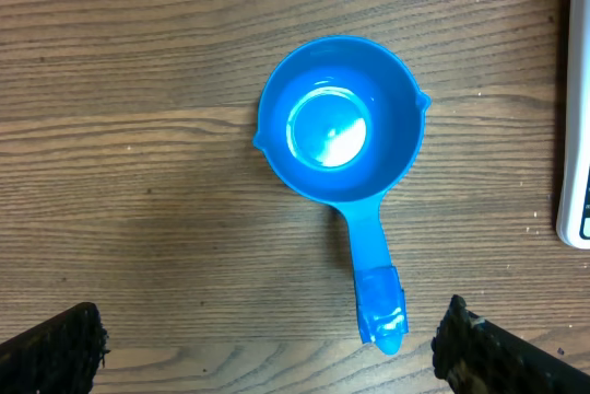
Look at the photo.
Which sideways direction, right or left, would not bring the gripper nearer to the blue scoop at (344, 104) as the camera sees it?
Left.
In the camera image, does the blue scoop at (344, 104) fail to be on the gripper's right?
No.
